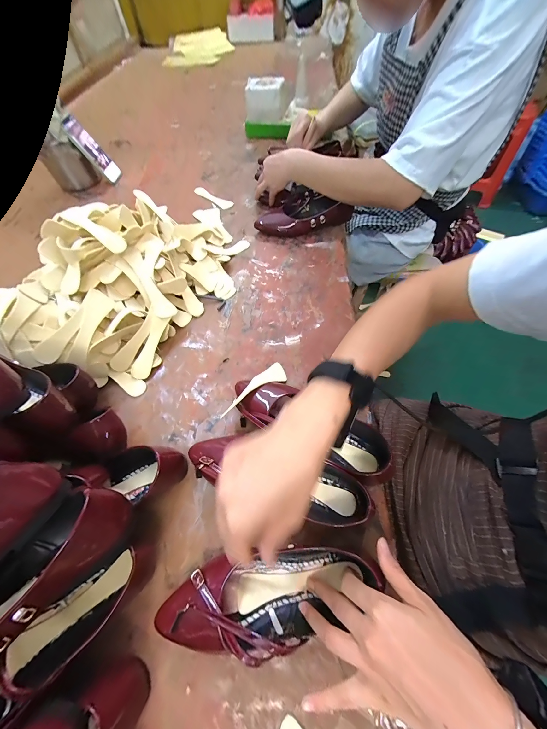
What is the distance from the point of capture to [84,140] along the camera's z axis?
2.425 feet

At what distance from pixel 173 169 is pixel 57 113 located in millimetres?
297

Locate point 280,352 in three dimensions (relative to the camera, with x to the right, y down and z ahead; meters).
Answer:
(0.012, -0.023, 0.457)

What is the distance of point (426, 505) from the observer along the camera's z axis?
1.170ft

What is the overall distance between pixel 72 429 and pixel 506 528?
52.9 cm

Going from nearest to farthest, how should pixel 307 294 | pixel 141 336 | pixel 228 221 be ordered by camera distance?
pixel 141 336, pixel 307 294, pixel 228 221

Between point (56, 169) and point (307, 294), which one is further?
point (56, 169)

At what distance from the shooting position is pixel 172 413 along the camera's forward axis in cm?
41.5

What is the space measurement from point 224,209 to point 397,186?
1.441 feet

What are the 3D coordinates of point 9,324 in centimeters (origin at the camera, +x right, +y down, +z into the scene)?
(-38.6, -5.9, 36.6)

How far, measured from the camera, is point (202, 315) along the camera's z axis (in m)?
0.511

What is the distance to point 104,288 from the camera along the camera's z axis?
0.447 metres

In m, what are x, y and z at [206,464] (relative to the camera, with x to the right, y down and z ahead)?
(-0.086, 0.129, 0.322)

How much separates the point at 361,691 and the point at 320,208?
30.83 inches

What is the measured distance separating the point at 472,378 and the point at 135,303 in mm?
617

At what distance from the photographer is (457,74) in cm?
39.5

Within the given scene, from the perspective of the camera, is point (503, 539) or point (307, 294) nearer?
point (503, 539)

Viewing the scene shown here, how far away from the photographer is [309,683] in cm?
26.4

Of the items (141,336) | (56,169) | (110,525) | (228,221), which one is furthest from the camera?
(56,169)

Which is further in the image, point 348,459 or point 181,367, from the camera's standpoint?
point 181,367

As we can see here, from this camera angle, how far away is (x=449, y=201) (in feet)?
2.128

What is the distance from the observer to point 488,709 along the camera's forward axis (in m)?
0.167

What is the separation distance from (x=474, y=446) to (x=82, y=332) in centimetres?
59.1
